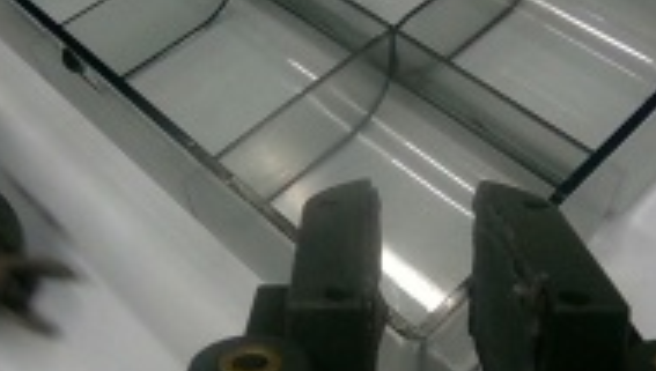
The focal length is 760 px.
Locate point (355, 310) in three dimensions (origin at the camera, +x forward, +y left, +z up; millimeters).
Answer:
(73, -3, -12)

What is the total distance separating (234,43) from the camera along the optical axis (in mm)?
209

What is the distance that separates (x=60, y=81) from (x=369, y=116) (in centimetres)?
7.5

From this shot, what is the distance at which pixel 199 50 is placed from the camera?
209mm

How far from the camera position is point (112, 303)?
0.166 meters

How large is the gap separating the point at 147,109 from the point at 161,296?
0.155 ft

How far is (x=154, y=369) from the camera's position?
0.510ft

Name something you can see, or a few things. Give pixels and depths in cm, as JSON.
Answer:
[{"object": "box", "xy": [380, 60], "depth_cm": 18.3}]

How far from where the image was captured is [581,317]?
69 millimetres

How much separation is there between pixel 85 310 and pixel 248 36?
0.088m

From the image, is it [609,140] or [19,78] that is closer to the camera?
[609,140]

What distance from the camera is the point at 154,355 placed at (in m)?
0.157

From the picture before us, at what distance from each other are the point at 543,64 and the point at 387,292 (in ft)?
0.259

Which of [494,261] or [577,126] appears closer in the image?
[494,261]

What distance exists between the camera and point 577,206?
131 mm

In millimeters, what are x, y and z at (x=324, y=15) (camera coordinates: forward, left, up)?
(193, 1, 43)

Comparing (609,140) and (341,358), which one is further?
(609,140)

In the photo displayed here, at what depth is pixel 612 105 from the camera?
0.618 feet
